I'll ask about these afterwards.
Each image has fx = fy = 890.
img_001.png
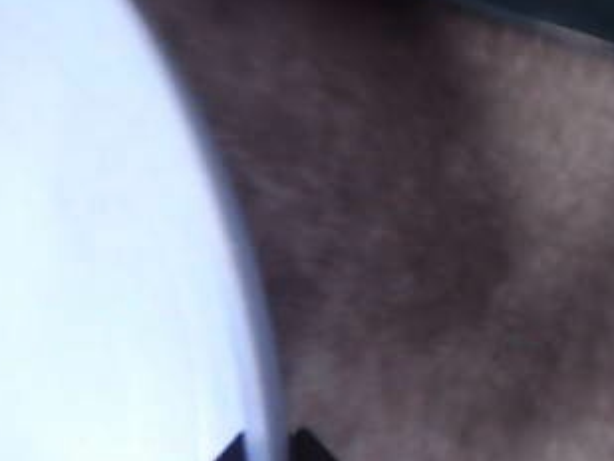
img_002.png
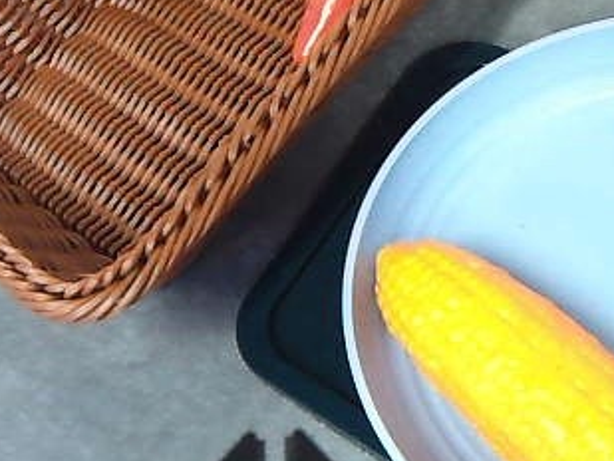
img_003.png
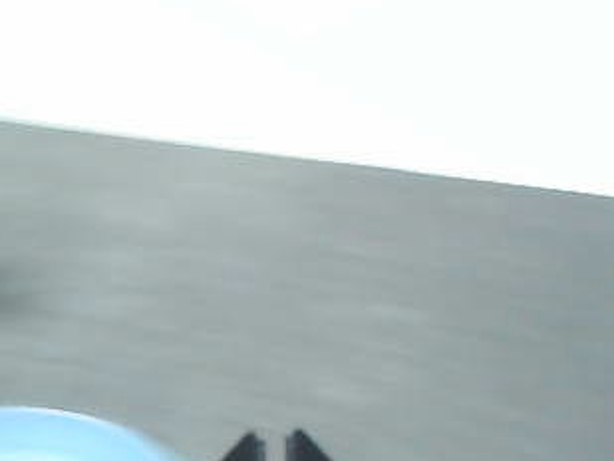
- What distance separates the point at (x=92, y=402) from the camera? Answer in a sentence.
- The distance between the camera and the point at (x=92, y=402) comes out to 463 mm.
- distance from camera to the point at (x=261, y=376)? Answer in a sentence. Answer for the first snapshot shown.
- From the look of it, the point at (x=261, y=376) is 134 mm from the camera.
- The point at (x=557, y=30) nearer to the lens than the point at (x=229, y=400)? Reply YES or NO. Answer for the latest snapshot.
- NO
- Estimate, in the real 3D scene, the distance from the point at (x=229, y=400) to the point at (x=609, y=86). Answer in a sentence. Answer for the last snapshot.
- The point at (x=229, y=400) and the point at (x=609, y=86) are 352 mm apart.
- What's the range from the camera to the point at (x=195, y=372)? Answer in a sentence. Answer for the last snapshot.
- The picture puts the point at (x=195, y=372) at a depth of 488 mm.
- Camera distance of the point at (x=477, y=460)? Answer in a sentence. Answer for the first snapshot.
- The distance between the camera and the point at (x=477, y=460) comes out to 136 mm.
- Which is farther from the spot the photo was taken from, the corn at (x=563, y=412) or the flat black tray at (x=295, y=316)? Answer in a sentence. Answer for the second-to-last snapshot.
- Of the corn at (x=563, y=412) and the flat black tray at (x=295, y=316), the more remote from the camera is the flat black tray.
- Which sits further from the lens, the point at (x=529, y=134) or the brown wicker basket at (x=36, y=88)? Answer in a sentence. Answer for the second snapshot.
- As for the brown wicker basket at (x=36, y=88) and the point at (x=529, y=134), the farther away is the brown wicker basket at (x=36, y=88).
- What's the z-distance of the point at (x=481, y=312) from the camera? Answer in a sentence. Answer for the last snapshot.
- From the lens, the point at (x=481, y=312) is about 550 mm away.
